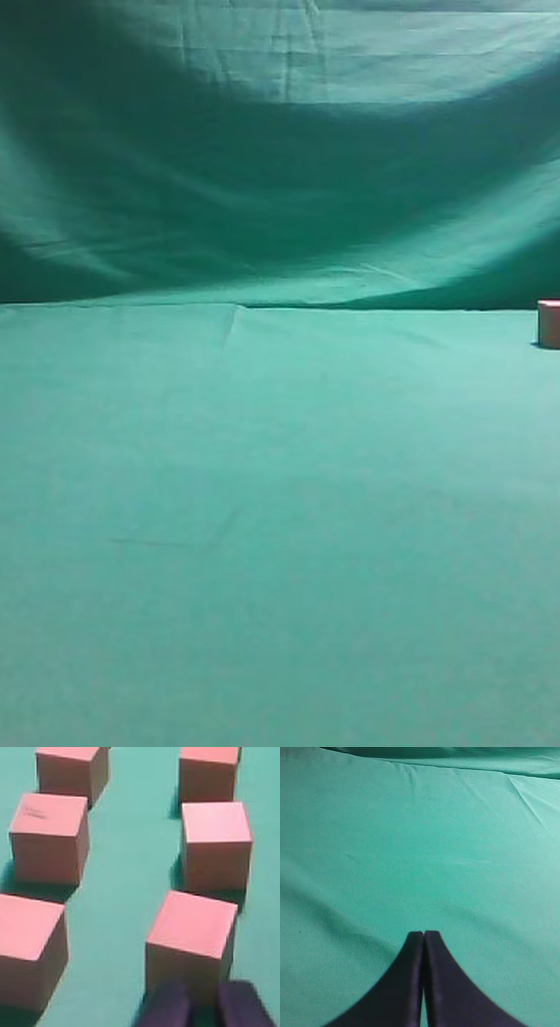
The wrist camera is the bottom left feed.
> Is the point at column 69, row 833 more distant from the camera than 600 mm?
No
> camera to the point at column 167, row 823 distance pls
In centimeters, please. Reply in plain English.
In this image, the depth of the point at column 167, row 823 is roughly 37.3 cm.
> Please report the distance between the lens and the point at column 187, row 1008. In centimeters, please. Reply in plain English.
The distance between the lens and the point at column 187, row 1008 is 10.7 cm.
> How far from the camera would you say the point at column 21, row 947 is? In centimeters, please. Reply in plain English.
From the viewpoint of this photo, the point at column 21, row 947 is 27.5 cm away.
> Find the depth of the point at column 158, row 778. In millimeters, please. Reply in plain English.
Relative to the camera, the point at column 158, row 778 sits at a depth of 403 mm.
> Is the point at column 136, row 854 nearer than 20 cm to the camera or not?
No
